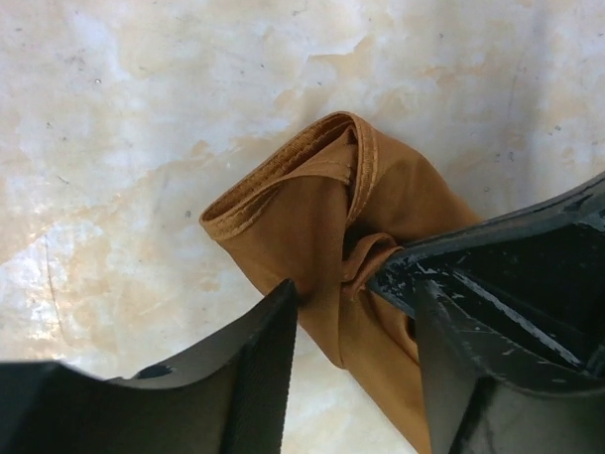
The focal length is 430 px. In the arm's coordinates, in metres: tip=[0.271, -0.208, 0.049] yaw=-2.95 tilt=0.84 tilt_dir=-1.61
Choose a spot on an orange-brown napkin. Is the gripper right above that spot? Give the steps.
Orange-brown napkin: pixel (347, 196)
Where the gripper would land: (335, 276)
Error right in the image ~ -0.003 m
Error up in the image ~ 0.033 m
Image right, in the arm's axes = (cos(yaw), sin(yaw)) = (cos(-2.95), sin(-2.95)) = (-0.982, -0.190)
Image up, in the arm's axes = (-sin(yaw), cos(yaw)) = (0.190, -0.982)
Move = error right * image right + error up * image up = -0.003 * (-0.982, -0.190) + 0.033 * (0.190, -0.982) = (0.009, -0.032) m
New position = tip + move = (0.271, -0.208) + (0.009, -0.032) = (0.280, -0.240) m
Length of the move = sqrt(0.009**2 + (-0.032)**2) = 0.033 m
Lined up (within 0.02 m)? 0.033 >= 0.02, so no
